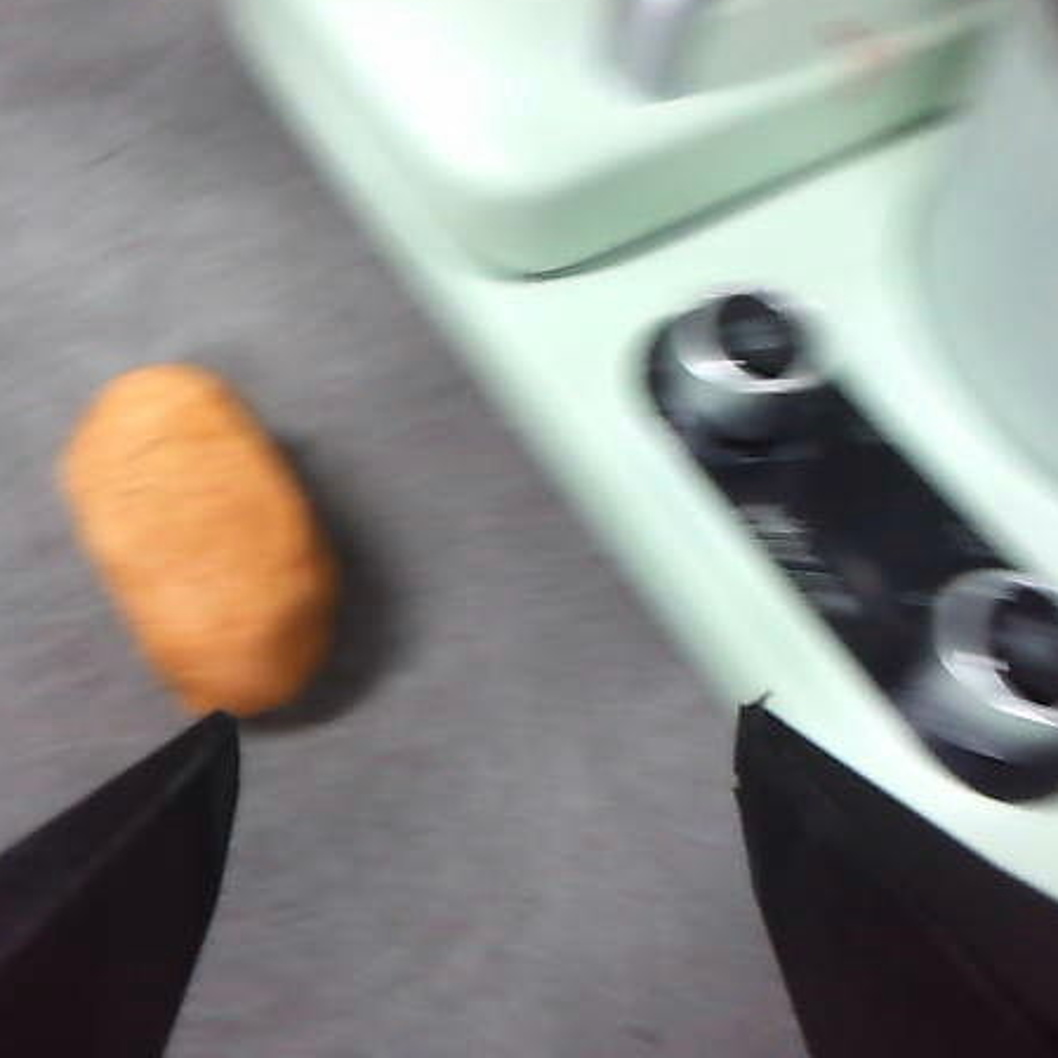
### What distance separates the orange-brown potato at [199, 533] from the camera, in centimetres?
24.9 centimetres

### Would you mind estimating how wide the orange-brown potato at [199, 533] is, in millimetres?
52 millimetres

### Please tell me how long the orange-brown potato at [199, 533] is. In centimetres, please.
9.4 centimetres

